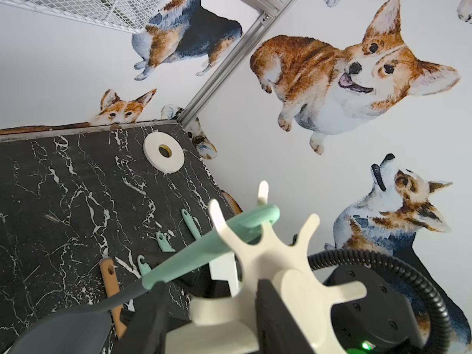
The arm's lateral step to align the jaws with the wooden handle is 18.2 cm left.
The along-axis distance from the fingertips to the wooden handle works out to 24.9 cm.
